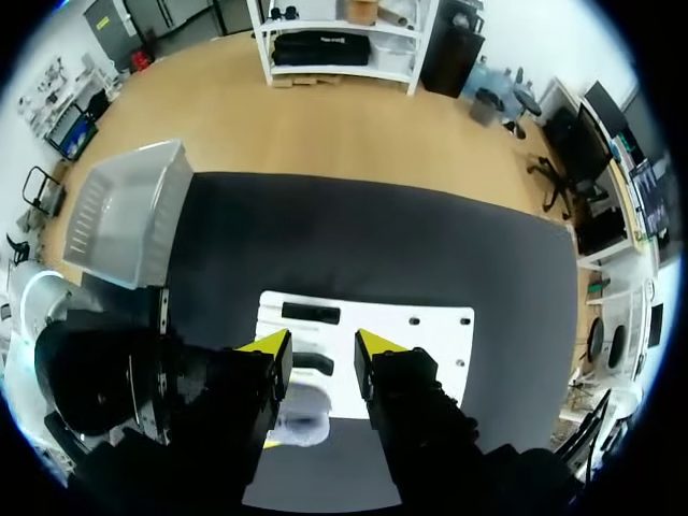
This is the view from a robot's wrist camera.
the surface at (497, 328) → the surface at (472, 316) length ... 6.1cm
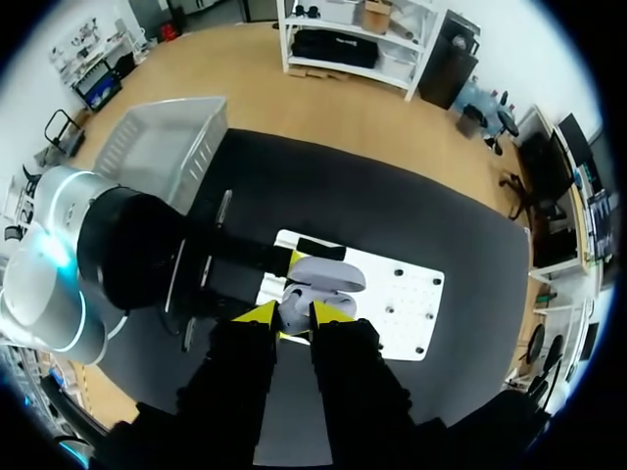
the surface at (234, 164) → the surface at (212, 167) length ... 4.7cm
